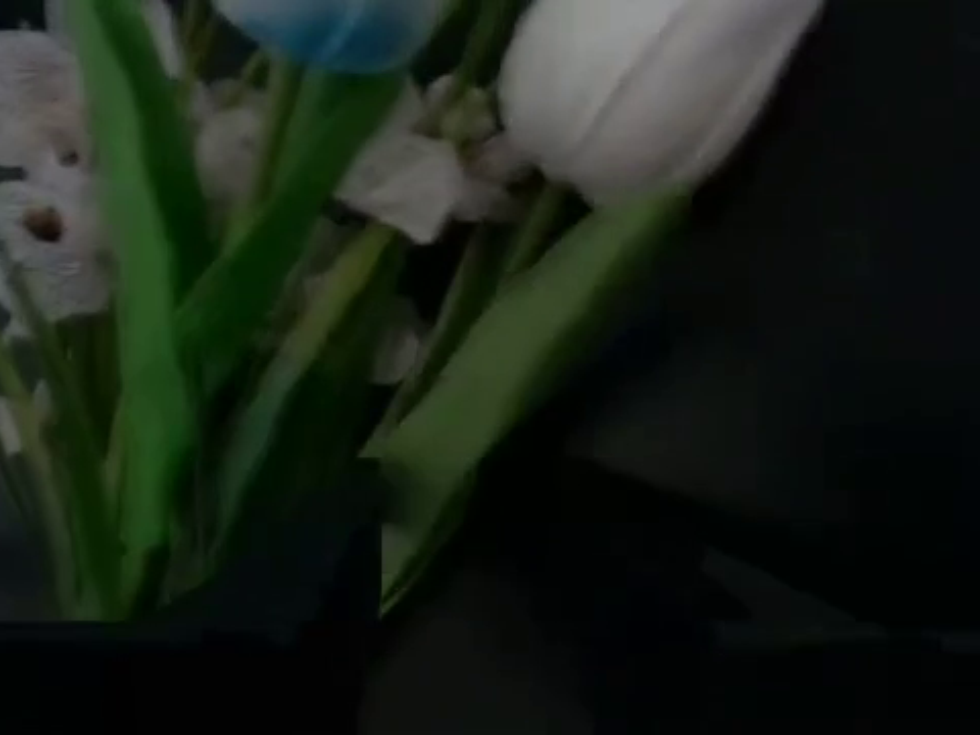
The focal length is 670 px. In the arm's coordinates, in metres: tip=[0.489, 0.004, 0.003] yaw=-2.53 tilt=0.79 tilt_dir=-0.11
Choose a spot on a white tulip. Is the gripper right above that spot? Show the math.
White tulip: pixel (640, 78)
Going straight down, the gripper lands at: (467, 482)
Offset right in the image ≈ 0.038 m
Offset up in the image ≈ 0.047 m
Image right, in the arm's axes = (cos(yaw), sin(yaw)) = (cos(-2.53), sin(-2.53)) = (-0.819, -0.574)
Image up, in the arm's axes = (-sin(yaw), cos(yaw)) = (0.574, -0.819)
Move = offset right * image right + offset up * image up = 0.038 * (-0.819, -0.574) + 0.047 * (0.574, -0.819) = (-0.004, -0.060) m
New position = tip + move = (0.489, 0.004) + (-0.004, -0.060) = (0.485, -0.056) m
Distance to move = sqrt((-0.004)^2 + (-0.060)^2) = 0.060 m
Lined up (within 0.02 m)? 0.060 >= 0.02, so no
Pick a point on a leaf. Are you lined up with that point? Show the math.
Leaf: pixel (542, 325)
Going straight down, the gripper lands at: (467, 482)
Offset right in the image ≈ 0.021 m
Offset up in the image ≈ 0.021 m
Image right, in the arm's axes = (cos(yaw), sin(yaw)) = (cos(-2.53), sin(-2.53)) = (-0.819, -0.574)
Image up, in the arm's axes = (-sin(yaw), cos(yaw)) = (0.574, -0.819)
Move = offset right * image right + offset up * image up = 0.021 * (-0.819, -0.574) + 0.021 * (0.574, -0.819) = (-0.005, -0.029) m
New position = tip + move = (0.489, 0.004) + (-0.005, -0.029) = (0.484, -0.025) m
Distance to move = sqrt((-0.005)^2 + (-0.029)^2) = 0.029 m
Lined up (within 0.02 m)? 0.029 >= 0.02, so no
